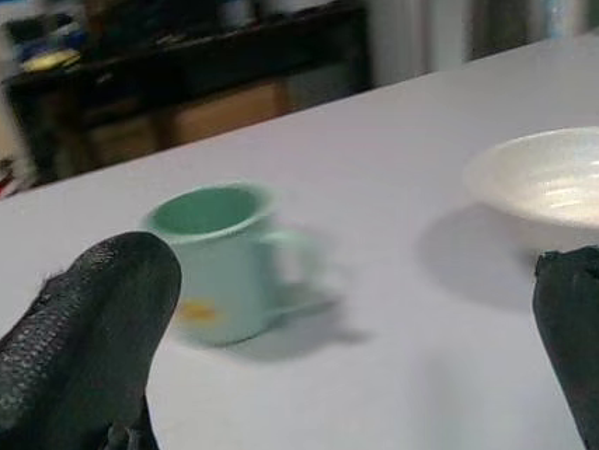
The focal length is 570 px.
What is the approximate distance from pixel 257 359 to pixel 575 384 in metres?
0.260

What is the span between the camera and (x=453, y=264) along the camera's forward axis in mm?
388

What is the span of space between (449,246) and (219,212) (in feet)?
0.541

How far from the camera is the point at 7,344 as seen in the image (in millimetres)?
66

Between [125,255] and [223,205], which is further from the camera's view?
[223,205]

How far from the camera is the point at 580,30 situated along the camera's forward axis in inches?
49.05

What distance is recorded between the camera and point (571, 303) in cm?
8.8

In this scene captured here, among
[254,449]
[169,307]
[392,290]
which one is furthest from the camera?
[392,290]

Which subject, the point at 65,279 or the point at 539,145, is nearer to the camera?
the point at 65,279

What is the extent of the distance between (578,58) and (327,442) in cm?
78.8

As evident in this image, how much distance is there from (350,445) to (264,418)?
0.048 m

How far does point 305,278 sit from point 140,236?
31.3 centimetres

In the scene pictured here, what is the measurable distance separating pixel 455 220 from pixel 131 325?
1.272ft

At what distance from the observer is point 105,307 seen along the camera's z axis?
7.3 centimetres

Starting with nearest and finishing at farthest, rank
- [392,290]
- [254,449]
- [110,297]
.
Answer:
[110,297] < [254,449] < [392,290]

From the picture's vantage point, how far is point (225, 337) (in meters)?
0.341

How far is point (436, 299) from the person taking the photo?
35.7 cm

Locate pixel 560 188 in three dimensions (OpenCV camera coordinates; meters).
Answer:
(0.185, -0.026, 0.400)

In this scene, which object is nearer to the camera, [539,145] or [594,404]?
[594,404]

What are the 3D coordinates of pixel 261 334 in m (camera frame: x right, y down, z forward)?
(-0.024, 0.068, 0.354)

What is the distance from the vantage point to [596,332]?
0.081 metres

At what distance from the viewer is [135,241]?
0.292 feet

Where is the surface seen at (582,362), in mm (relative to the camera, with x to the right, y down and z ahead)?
(43, 21, 85)
